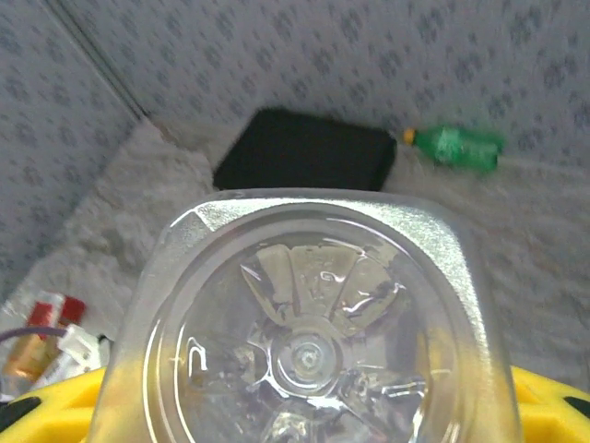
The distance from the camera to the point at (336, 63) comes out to 61cm.
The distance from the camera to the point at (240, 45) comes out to 66cm.
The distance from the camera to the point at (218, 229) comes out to 8cm.
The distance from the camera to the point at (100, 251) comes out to 73cm.
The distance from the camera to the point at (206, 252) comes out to 8cm.
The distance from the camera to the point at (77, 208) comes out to 82cm.
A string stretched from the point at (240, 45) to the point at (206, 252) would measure 67cm.
